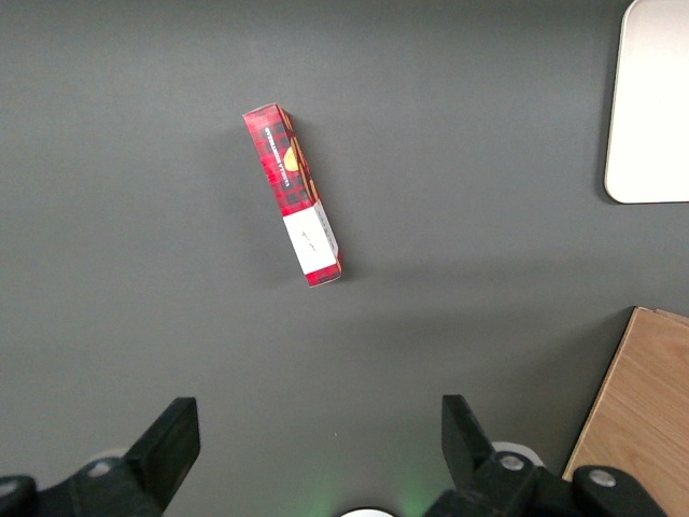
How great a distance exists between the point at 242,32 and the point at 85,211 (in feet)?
1.074

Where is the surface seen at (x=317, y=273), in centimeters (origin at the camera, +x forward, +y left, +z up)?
(52.1, 3.8, -1.1)

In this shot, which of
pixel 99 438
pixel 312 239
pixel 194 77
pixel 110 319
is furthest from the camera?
pixel 99 438

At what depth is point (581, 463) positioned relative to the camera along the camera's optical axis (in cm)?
64.3

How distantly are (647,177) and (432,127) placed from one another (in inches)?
12.29

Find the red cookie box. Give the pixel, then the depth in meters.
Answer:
(293, 194), 0.496 meters

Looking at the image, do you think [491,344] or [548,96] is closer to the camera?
[548,96]

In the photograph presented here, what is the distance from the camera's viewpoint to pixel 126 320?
2.032 feet

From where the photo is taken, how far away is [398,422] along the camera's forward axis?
0.662 metres

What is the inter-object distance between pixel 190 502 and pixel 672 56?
97.0cm

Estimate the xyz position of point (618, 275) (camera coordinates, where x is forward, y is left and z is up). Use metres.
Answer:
(0.614, -0.401, -0.016)

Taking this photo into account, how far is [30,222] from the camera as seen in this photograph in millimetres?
585

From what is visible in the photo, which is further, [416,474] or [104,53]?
[416,474]

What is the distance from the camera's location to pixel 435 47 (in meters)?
0.544

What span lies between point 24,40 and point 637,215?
86.1 cm

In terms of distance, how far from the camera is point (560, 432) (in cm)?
66.9

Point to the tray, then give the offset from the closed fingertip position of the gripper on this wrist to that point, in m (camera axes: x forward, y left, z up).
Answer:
(650, 102), offset (0.396, -0.421, 0.270)

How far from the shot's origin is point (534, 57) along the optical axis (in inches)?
21.58

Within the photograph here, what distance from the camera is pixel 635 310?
2.034 ft
